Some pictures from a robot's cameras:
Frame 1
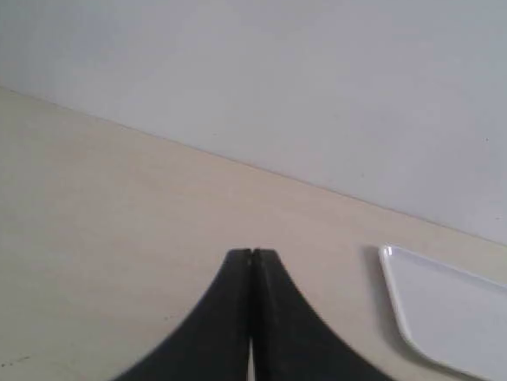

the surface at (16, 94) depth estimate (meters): 0.66
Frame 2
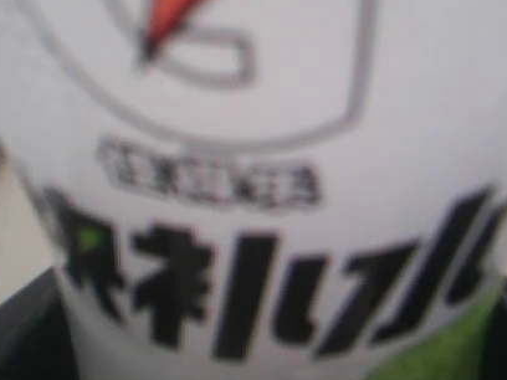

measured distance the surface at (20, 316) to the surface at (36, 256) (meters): 0.09
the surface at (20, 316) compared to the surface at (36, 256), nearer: surface at (20, 316)
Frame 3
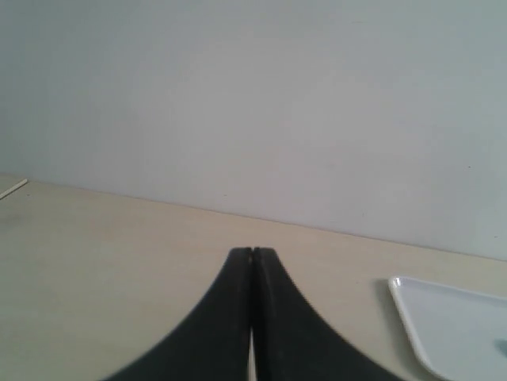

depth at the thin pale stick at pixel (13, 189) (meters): 0.66
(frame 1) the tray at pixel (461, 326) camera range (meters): 0.50
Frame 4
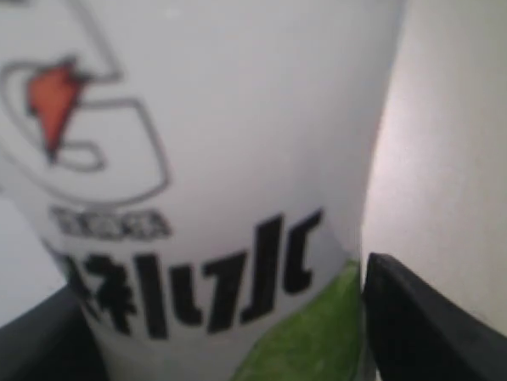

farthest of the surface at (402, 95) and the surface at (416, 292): surface at (402, 95)
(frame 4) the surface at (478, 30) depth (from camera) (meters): 0.36
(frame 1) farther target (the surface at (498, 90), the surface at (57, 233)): surface at (498, 90)
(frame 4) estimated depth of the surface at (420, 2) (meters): 0.43
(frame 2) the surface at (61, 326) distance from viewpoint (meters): 0.09
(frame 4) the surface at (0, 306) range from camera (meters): 0.18
